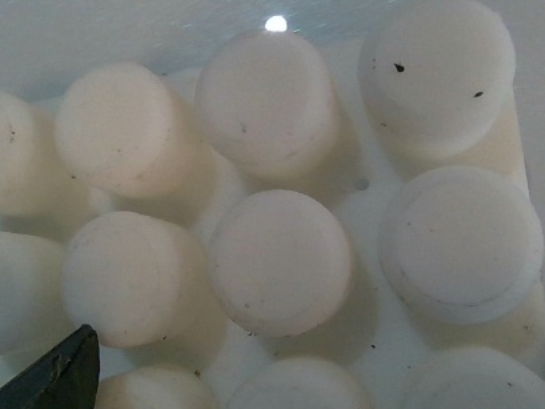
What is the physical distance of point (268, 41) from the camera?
9.7cm

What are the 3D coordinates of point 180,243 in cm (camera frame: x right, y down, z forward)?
(-1.8, 0.8, 10.6)

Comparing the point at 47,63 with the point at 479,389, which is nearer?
the point at 479,389

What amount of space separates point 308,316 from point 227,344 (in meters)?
0.03

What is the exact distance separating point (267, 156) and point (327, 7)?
0.06 metres

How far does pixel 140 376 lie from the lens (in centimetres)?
9.8

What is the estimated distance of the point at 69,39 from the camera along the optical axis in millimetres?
159

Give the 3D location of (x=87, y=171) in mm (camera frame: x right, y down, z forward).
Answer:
(-37, -7, 108)

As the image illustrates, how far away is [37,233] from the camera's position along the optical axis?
5.05 inches

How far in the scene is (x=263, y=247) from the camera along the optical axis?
0.09 m

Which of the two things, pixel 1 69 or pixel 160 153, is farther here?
pixel 1 69

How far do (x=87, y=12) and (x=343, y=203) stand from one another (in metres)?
0.10

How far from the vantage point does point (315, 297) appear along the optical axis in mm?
89

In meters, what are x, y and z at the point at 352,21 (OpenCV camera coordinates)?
(0.020, -0.045, 0.135)

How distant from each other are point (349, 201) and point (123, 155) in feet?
0.15

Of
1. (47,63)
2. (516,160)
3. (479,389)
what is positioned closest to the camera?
(479,389)

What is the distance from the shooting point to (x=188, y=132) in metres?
0.11

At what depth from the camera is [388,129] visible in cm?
9.4

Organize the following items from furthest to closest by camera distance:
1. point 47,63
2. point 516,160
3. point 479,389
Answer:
1. point 47,63
2. point 516,160
3. point 479,389

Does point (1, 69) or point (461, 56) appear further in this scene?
point (1, 69)

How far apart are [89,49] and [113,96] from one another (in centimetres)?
5.8

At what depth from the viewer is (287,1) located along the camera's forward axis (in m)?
0.14

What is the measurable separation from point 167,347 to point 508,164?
0.08 m
